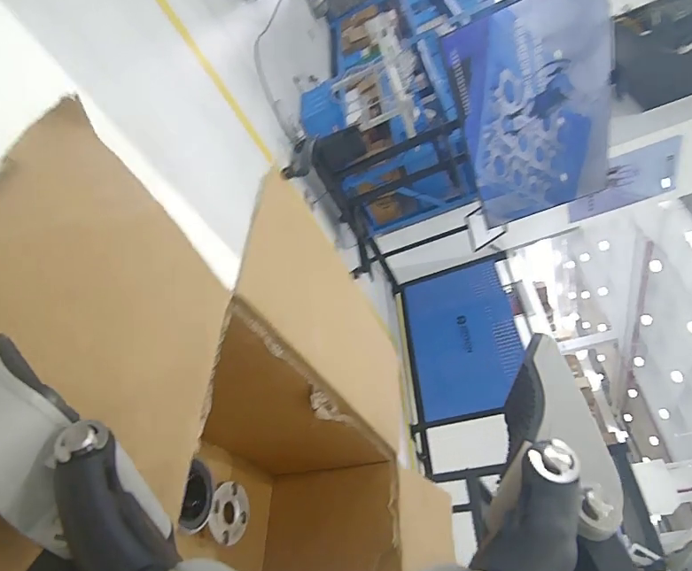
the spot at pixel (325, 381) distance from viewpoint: 326 mm
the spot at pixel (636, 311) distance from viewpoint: 5299 mm
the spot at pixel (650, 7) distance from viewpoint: 2982 mm
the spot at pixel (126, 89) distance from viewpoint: 1406 mm
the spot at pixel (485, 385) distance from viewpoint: 3454 mm
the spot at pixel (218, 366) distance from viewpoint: 316 mm
